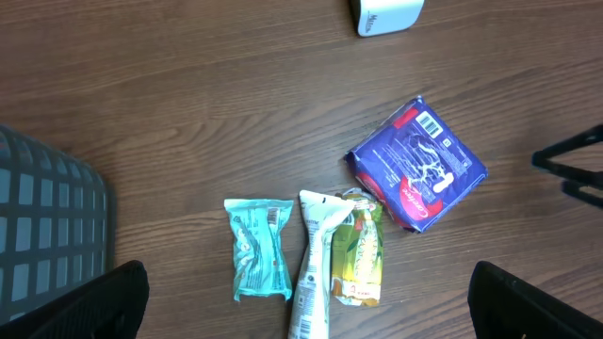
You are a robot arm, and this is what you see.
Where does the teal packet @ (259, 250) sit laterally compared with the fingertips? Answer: 0.053 m to the left
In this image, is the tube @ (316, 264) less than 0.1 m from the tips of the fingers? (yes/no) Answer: no
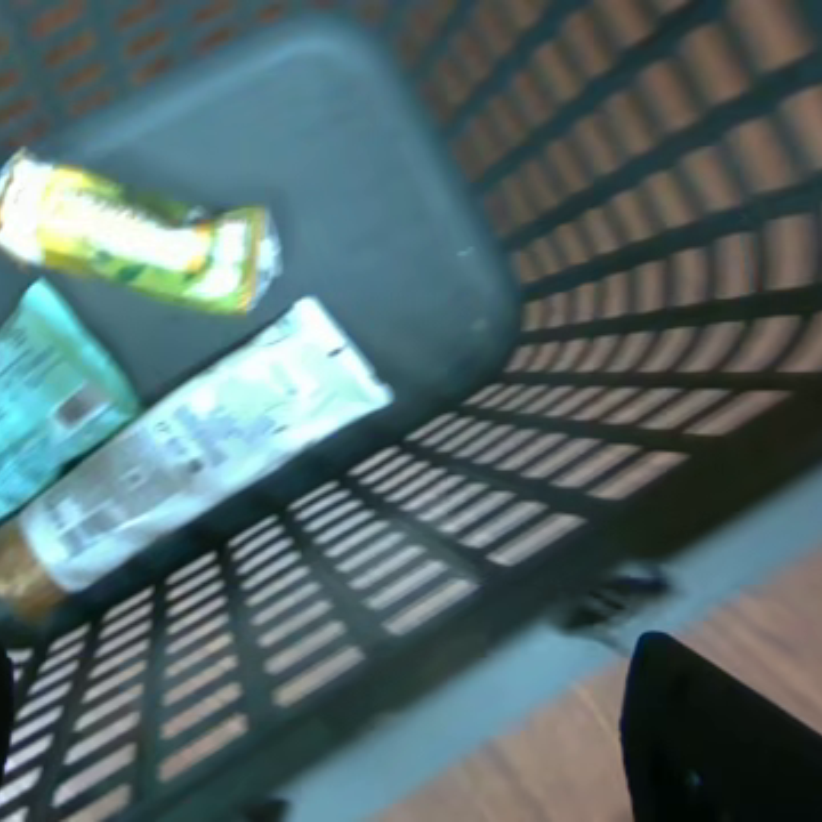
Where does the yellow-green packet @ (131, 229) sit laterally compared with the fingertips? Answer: 0.082 m to the left
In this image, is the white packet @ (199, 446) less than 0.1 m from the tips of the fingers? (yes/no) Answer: no
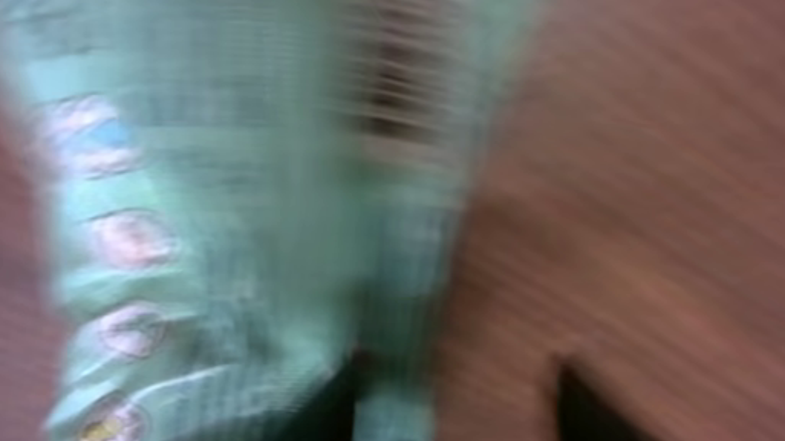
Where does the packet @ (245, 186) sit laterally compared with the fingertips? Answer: 0.043 m to the left
